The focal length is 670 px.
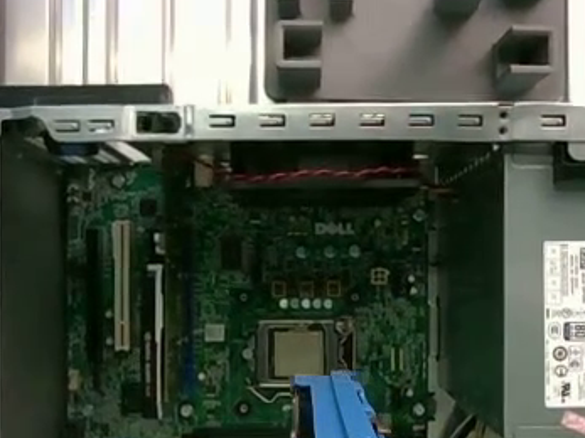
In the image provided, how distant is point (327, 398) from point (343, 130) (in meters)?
0.130

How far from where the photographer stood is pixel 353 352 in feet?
1.445

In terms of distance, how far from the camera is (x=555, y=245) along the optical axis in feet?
1.015

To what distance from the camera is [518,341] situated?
0.306 meters

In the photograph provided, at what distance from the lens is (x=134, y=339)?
1.438 feet

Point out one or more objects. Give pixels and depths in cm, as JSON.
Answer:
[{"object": "circuit board", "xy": [236, 270], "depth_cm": 44.9}, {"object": "power supply box", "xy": [506, 283], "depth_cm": 30.8}]

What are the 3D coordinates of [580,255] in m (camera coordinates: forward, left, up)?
(0.309, -0.135, -0.017)

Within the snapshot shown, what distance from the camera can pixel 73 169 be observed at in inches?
17.88

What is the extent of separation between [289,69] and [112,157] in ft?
0.409

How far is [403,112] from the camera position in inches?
11.81

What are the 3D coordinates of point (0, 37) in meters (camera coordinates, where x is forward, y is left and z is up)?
(0.478, 0.203, 0.126)

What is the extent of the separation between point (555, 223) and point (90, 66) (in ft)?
1.076

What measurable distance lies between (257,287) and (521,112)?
0.215 m

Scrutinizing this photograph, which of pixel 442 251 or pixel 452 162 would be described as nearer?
pixel 452 162

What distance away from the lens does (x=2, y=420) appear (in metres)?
0.302

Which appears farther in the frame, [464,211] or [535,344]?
[464,211]

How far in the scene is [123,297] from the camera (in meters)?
0.435

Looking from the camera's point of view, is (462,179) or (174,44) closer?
(462,179)
